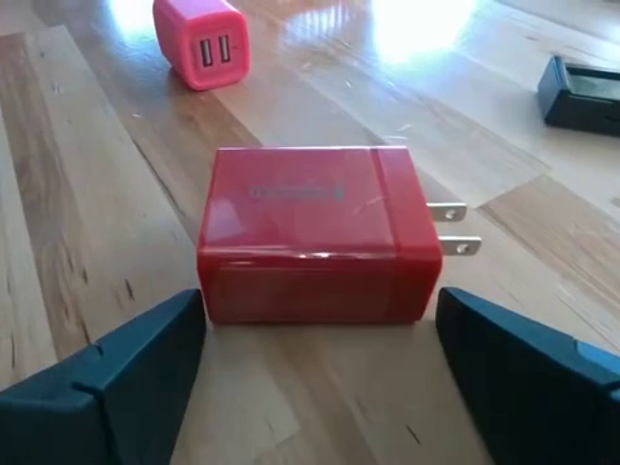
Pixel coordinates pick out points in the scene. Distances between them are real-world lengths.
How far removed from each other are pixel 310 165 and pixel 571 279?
3.25 inches

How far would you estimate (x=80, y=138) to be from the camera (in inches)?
6.52

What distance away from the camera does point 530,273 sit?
0.126 metres

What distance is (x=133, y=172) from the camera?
0.153m

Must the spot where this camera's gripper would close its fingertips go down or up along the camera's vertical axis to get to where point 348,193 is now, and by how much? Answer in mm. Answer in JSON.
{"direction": "up", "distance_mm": 28}

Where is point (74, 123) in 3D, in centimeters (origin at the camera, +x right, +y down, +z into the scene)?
(-10.1, -4.7, 17.3)

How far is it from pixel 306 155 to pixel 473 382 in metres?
0.071

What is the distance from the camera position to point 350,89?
0.197 m

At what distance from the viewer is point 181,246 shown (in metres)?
0.131

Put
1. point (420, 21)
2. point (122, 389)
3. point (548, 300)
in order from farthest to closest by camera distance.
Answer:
point (420, 21) > point (548, 300) > point (122, 389)

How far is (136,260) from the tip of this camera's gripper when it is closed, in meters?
0.061

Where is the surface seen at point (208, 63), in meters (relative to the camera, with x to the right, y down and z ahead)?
(-0.046, -0.076, 0.186)

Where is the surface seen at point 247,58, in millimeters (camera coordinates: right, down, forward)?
(-29, -81, 194)

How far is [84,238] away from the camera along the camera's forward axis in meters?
0.131

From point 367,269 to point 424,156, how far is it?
3.20 inches

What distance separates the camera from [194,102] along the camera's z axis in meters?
0.187

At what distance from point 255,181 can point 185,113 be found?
0.090 meters

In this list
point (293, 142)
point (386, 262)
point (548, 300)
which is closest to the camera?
point (386, 262)

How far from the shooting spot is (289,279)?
0.323 ft

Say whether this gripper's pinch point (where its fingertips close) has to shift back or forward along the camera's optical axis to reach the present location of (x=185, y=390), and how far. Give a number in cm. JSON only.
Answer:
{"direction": "back", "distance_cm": 1.9}

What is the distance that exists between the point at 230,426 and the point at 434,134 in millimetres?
133

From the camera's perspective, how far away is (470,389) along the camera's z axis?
0.308 ft

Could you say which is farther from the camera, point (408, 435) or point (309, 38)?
point (309, 38)

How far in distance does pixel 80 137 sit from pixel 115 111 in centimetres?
2.1

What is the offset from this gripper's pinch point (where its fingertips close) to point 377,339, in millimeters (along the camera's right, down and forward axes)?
(13, 10, 4)

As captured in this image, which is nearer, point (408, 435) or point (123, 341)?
point (123, 341)

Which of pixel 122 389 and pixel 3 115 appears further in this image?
pixel 3 115
